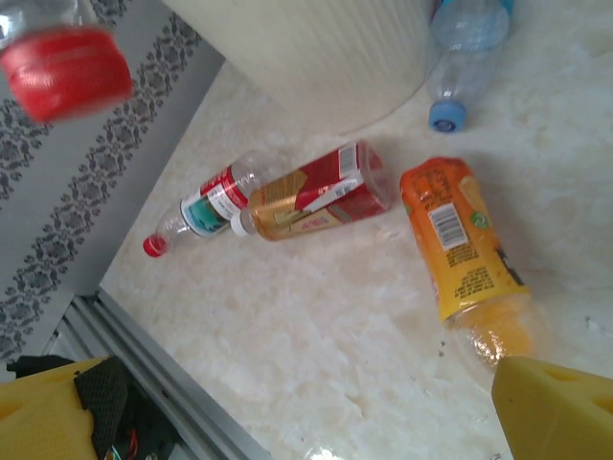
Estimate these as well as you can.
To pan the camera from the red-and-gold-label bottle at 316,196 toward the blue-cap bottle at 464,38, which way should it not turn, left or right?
Left.
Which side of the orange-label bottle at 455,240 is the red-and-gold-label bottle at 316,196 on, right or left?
Left.
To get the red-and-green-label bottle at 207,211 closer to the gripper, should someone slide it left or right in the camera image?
Right.
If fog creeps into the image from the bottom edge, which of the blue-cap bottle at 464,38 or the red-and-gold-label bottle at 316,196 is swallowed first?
The red-and-gold-label bottle.
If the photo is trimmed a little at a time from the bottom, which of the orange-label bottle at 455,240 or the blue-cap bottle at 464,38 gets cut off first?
The orange-label bottle.
